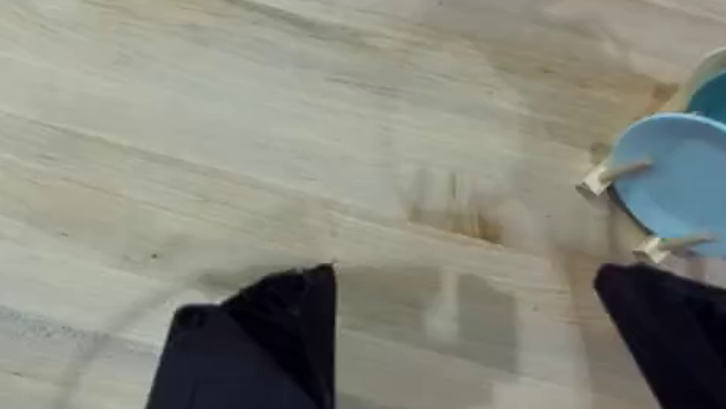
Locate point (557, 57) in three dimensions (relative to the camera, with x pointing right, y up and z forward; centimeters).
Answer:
(15.5, 11.7, 47.9)

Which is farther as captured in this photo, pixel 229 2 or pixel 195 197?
pixel 229 2

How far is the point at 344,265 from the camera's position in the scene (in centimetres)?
43.3

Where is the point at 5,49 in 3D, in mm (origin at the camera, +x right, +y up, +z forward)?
(-274, 118, 437)

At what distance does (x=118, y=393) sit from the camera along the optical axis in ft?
1.315

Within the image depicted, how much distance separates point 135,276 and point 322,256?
13.9cm

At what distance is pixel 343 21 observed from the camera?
468 mm

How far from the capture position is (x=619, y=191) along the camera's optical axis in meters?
0.449

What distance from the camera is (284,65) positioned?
45.6cm

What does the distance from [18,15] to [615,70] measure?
0.473 metres

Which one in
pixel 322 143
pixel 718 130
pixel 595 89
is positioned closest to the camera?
pixel 718 130

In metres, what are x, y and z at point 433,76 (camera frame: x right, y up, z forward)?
(0.055, 0.100, 0.466)

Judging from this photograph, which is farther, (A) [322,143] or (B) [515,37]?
(B) [515,37]

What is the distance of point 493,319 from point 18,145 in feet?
1.251

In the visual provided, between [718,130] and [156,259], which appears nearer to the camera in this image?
[718,130]

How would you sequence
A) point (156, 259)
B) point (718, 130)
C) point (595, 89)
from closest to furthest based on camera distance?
point (718, 130), point (156, 259), point (595, 89)

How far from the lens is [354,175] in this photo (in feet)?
1.464

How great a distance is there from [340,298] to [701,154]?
25.8 centimetres

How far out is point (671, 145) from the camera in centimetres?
39.2

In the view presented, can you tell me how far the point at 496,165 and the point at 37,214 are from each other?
350mm

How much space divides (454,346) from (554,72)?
23.3 cm

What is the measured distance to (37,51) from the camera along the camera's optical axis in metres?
0.439

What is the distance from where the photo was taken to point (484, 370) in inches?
16.91
